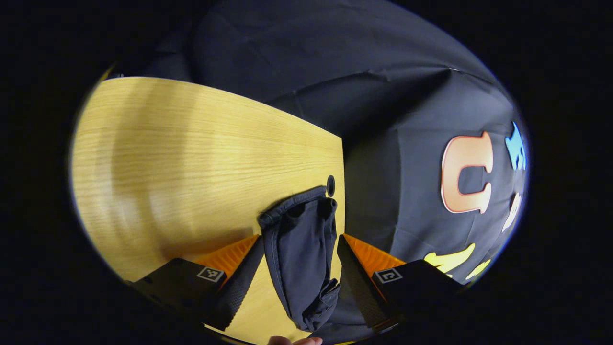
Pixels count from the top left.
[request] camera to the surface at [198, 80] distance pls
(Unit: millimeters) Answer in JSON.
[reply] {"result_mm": 378}
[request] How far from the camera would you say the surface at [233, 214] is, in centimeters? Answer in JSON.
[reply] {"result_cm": 12.5}
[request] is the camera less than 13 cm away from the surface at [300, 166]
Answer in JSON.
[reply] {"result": false}
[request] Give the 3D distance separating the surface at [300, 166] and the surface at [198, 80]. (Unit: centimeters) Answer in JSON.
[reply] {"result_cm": 60.5}
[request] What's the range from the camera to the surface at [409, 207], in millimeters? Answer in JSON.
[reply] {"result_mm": 393}
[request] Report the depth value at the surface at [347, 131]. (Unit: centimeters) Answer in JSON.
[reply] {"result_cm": 49.9}
